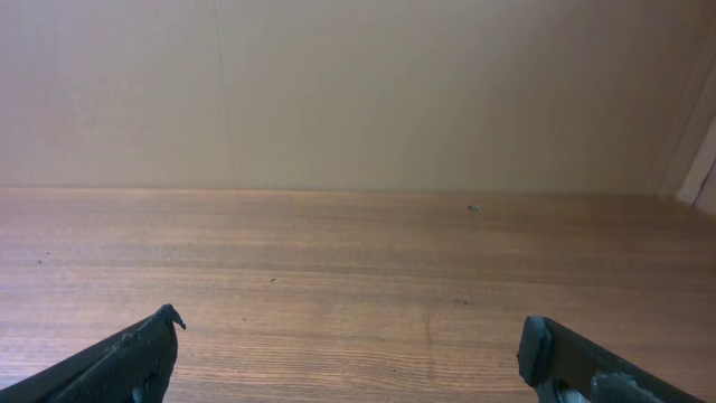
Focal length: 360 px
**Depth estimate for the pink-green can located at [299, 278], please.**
pink-green can not found

**Can you tell how much farther the camera is from pixel [161, 159] than from pixel [582, 333]?**
approximately 0.283 m

**Which one is farther, camera-wise: the plain beige wall located at [358, 90] or pixel [120, 308]?**
the plain beige wall located at [358, 90]

